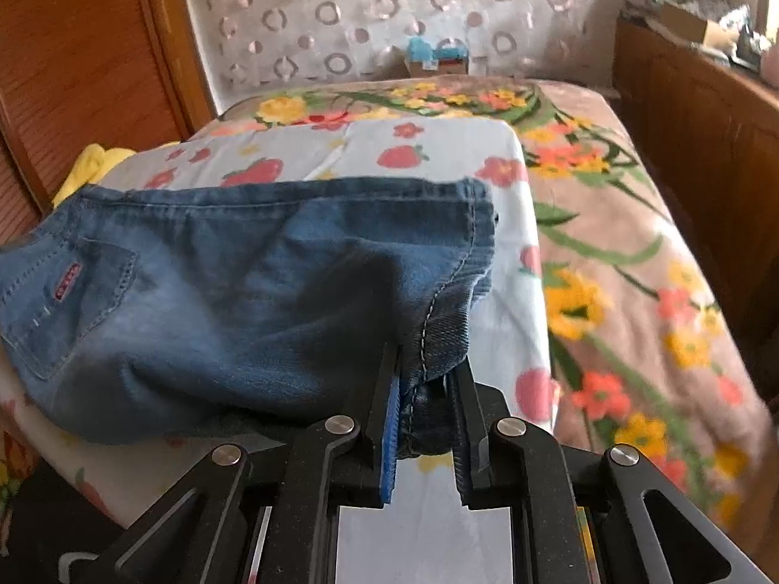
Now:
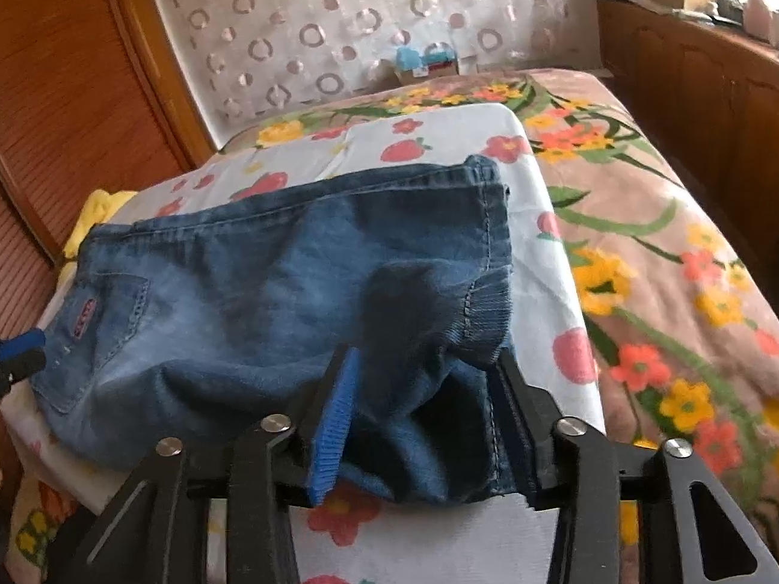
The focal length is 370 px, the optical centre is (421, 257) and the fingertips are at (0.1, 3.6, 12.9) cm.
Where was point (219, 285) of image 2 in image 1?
[205, 269]
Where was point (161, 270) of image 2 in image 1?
[149, 246]
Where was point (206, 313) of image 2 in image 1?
[189, 295]
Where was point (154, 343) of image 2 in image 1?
[136, 319]
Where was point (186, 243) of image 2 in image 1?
[176, 222]
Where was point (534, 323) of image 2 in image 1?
[502, 356]
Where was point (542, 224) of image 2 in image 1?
[524, 259]
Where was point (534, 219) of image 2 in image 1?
[518, 252]
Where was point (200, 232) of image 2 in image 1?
[192, 213]
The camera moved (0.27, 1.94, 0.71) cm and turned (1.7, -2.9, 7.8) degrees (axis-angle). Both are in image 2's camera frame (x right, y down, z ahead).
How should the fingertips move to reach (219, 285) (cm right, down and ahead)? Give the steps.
Match in image 1: (205, 269)
Lens distortion: too large to triangulate
Estimated depth ≈ 24.4 cm
Right of the camera ≈ -14.9 cm
Down from the camera ≈ 2.1 cm
From the fingertips = (right, down, depth) - fingertips = (-14.9, 2.1, 24.4) - (0.1, 3.6, 12.9) = (-15.0, -1.5, 11.5) cm
Between the fingers? no
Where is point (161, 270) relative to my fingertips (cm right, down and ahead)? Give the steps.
Match in image 1: (149, 246)
Lens distortion: too large to triangulate
Estimated depth ≈ 24.3 cm
Right of the camera ≈ -20.9 cm
Down from the camera ≈ 1.1 cm
From the fingertips = (right, down, depth) - fingertips = (-20.9, 1.1, 24.3) - (0.1, 3.6, 12.9) = (-21.0, -2.5, 11.4) cm
Between the fingers? no
